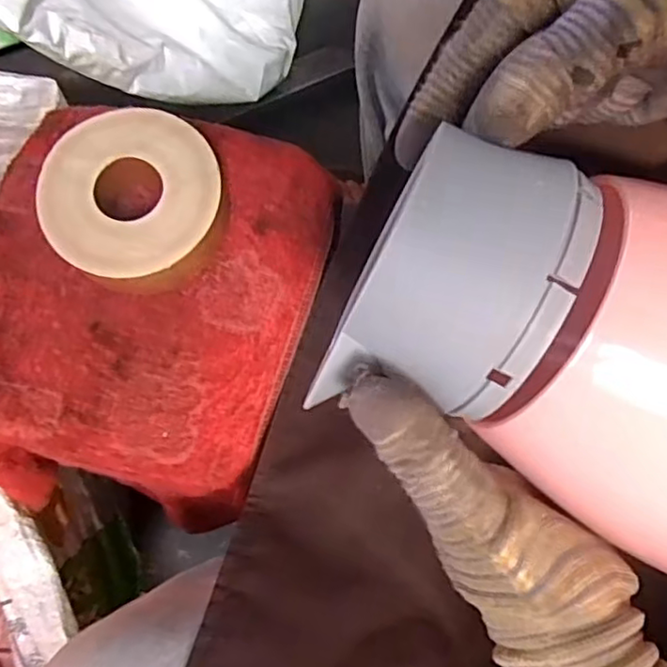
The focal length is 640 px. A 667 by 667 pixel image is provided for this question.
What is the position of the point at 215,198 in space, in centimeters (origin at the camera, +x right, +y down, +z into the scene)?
(-6.4, -7.4, 35.1)

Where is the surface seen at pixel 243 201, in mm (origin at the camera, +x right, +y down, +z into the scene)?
(-53, -78, 380)

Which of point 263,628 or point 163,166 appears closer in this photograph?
point 263,628

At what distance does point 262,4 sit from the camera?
2.250 ft

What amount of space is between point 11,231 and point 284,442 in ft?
0.675

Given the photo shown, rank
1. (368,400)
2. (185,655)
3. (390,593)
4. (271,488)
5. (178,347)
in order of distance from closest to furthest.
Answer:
(368,400), (185,655), (390,593), (271,488), (178,347)

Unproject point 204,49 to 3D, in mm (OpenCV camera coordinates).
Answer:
(-143, -315, 713)

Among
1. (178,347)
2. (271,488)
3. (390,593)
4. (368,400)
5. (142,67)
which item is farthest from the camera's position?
(142,67)

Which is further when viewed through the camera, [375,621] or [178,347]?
[178,347]

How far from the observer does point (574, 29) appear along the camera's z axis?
203mm

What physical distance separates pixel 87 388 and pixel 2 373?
50 millimetres

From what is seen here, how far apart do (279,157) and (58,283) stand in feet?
0.488

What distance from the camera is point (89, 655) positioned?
0.255 metres

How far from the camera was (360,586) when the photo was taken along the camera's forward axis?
0.280 meters

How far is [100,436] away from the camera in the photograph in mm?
348

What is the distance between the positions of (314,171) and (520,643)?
273 mm

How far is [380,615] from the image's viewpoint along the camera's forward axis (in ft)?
0.893

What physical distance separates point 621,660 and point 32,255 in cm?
35.0

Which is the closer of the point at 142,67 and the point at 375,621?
the point at 375,621

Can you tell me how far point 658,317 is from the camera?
0.208 meters

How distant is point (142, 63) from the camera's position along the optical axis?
616mm

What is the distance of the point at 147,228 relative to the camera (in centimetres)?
34.4

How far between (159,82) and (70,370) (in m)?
0.383
